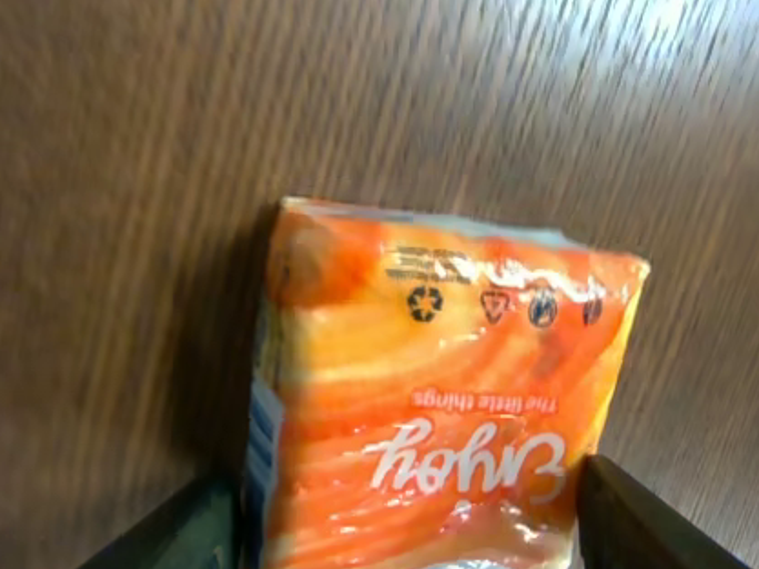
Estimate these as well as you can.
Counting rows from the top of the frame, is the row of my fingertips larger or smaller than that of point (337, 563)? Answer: Smaller.
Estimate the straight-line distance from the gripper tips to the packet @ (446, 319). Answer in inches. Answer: 1.4 in.
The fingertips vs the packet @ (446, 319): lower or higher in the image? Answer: Lower.
